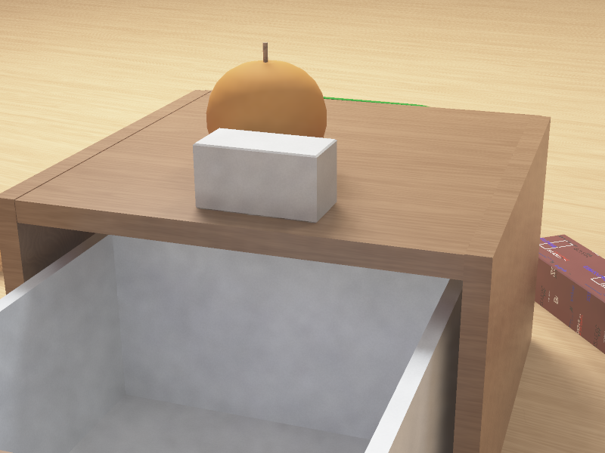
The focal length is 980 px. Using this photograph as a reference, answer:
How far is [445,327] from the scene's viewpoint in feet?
1.462

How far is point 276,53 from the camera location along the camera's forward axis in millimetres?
1624

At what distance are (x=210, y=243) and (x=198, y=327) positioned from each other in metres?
0.110

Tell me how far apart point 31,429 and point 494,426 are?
0.238m

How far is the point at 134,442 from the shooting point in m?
0.545

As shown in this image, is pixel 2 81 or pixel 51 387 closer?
pixel 51 387

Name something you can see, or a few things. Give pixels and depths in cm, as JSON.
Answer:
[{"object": "box", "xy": [265, 174], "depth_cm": 45.6}]

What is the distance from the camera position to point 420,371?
0.406 m

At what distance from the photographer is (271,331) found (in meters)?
0.542

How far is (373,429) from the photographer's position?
54.3 cm

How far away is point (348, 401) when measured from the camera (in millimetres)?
542

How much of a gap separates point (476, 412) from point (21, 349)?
0.221 metres

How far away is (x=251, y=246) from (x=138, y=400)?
17.9 centimetres

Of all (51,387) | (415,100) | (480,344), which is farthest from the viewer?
(415,100)

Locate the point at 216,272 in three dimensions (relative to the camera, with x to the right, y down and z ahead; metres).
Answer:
(-0.047, 0.025, 0.541)

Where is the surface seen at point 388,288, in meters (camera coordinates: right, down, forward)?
(0.045, 0.032, 0.510)

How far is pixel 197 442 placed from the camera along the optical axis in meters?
0.545

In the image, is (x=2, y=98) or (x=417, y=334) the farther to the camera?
(x=2, y=98)
